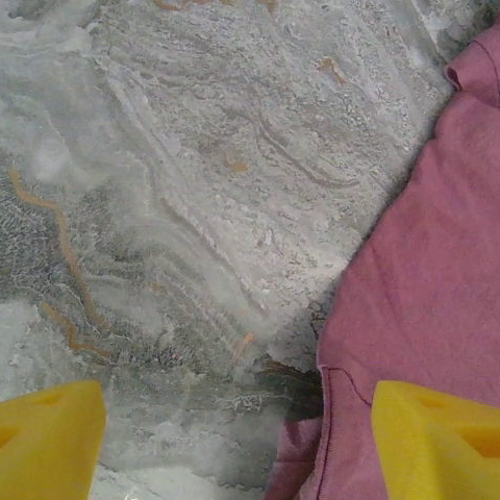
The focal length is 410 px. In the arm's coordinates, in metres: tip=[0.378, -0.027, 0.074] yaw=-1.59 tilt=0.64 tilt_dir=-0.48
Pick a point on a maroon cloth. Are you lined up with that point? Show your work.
Maroon cloth: at (448, 304)
Going straight down, the gripper lands at: (188, 365)
Gap right in the picture ≈ 0.110 m
Gap up in the picture ≈ 0.021 m
Picture right, in the arm's axes = (cos(yaw), sin(yaw)) = (cos(-1.59), sin(-1.59)) = (-0.019, -1.000)
Picture up, in the arm's axes = (-sin(yaw), cos(yaw)) = (1.000, -0.019)
Move = gap right * picture right + gap up * picture up = 0.110 * (-0.019, -1.000) + 0.021 * (1.000, -0.019) = (0.019, -0.110) m
Goal = tip + move = (0.378, -0.027) + (0.019, -0.110) = (0.397, -0.137) m
Length of the move = sqrt(0.019^2 + (-0.110)^2) = 0.112 m
Lined up (within 0.02 m)? 0.112 >= 0.02, so no
